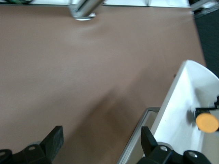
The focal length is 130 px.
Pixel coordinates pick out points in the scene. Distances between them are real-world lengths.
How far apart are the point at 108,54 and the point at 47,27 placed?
0.21 m

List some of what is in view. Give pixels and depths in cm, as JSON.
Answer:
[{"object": "button", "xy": [207, 122], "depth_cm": 31.2}]

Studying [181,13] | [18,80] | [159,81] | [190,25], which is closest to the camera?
[18,80]

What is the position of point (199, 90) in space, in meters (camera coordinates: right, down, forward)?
(0.252, 0.021, 0.375)

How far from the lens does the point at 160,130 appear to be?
23.5 cm

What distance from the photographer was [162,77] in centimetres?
69.7

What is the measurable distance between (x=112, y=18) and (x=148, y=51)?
0.24 m

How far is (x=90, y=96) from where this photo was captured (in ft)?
1.32

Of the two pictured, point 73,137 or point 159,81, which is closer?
point 73,137

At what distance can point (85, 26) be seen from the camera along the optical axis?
0.42 meters

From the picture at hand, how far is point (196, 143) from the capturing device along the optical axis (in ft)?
1.12

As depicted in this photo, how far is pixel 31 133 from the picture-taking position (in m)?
0.29

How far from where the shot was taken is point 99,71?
0.43 metres

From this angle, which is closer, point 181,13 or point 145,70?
point 145,70

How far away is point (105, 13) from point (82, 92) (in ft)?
1.02

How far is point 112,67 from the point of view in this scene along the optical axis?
0.47m

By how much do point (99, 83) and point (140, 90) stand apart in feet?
0.69

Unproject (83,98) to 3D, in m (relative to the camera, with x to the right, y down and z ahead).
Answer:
(-0.079, 0.045, 0.384)
